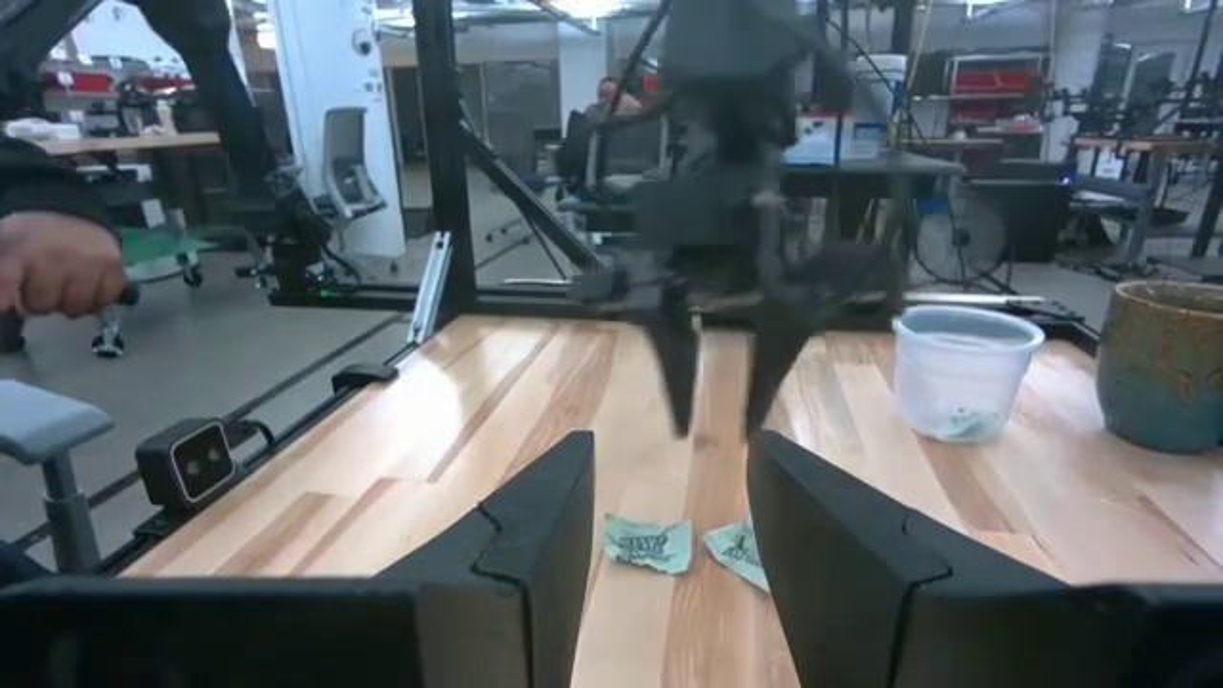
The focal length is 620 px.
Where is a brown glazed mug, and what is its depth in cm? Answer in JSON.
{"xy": [1160, 337], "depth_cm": 44.0}
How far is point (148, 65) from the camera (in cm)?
371.0
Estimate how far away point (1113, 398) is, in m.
0.486
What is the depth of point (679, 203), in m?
0.303
